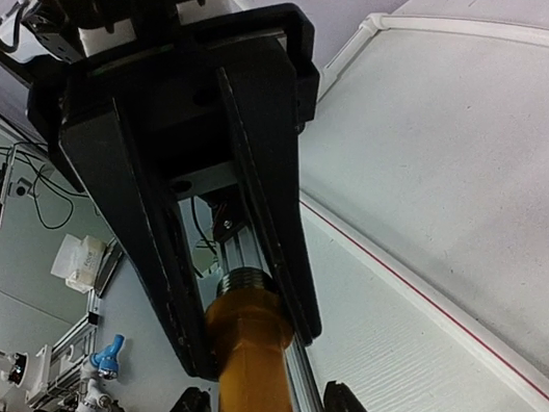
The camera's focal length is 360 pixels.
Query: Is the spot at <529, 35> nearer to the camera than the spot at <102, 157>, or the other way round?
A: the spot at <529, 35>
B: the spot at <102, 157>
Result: B: the spot at <102, 157>
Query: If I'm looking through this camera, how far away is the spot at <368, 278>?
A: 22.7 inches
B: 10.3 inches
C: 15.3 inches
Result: C: 15.3 inches
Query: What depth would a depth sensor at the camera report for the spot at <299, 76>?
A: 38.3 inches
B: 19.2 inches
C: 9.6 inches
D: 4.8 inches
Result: D: 4.8 inches
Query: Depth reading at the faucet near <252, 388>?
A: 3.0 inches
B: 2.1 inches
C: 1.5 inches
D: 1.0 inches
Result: A: 3.0 inches
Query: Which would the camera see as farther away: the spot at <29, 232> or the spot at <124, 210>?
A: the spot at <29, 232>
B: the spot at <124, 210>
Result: A: the spot at <29, 232>
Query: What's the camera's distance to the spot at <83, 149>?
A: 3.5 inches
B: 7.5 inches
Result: A: 3.5 inches
